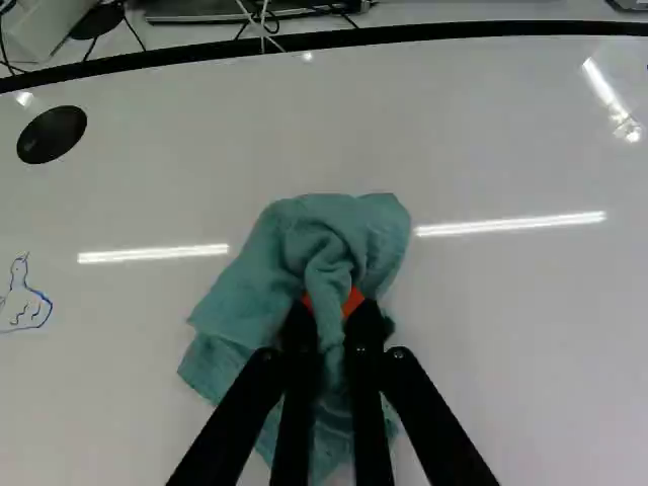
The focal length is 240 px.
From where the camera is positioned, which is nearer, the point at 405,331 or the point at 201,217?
the point at 405,331

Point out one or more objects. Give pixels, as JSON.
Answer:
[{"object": "blue line drawing", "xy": [25, 304]}]

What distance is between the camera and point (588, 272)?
0.215 metres

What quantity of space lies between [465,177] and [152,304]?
0.323 m

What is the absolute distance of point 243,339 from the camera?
16.7 centimetres

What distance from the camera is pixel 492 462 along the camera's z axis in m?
0.169

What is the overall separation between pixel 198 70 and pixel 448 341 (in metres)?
0.422

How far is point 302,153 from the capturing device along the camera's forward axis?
0.861 ft

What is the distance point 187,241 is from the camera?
0.754 feet

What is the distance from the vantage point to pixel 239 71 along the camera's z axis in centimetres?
30.6

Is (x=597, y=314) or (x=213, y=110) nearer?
(x=597, y=314)

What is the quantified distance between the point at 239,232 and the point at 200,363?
11.6 cm

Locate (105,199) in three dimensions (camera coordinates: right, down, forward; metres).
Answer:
(-0.236, -0.053, 0.247)

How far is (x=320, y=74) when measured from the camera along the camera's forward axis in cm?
30.2

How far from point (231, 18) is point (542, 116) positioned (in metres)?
0.420

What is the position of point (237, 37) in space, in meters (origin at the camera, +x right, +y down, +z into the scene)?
(-0.128, -0.287, 0.320)

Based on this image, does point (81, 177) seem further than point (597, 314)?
Yes

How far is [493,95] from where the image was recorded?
0.287 meters
